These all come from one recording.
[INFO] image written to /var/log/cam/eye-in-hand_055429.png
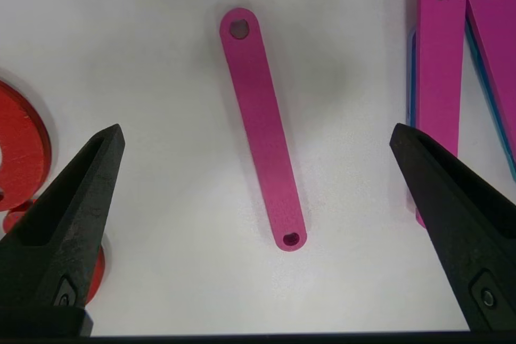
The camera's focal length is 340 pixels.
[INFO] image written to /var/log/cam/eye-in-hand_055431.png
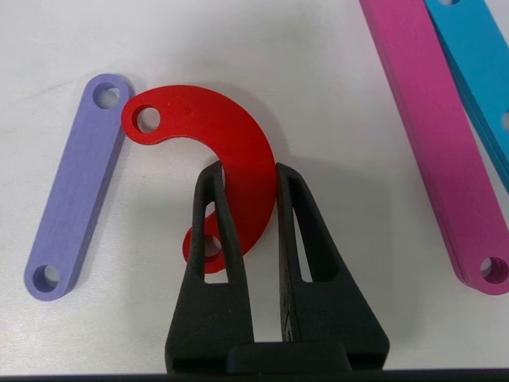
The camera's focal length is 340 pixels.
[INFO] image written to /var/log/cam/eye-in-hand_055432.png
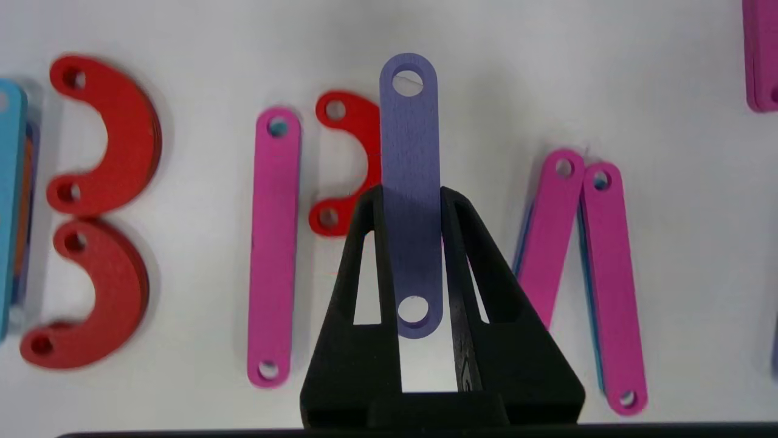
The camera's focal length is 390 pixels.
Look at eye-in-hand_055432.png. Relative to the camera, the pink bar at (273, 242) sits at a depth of 18.0 cm.
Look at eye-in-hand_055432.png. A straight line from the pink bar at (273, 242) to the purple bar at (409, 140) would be 9.1 cm long.
